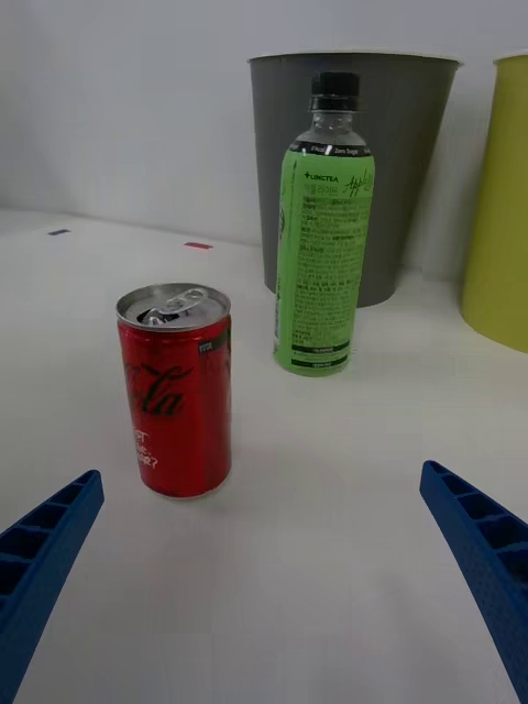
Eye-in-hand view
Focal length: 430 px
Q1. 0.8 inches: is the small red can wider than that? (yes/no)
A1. yes

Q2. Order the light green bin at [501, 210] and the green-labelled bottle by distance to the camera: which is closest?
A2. the green-labelled bottle

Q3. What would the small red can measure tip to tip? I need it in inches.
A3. 4.3 inches

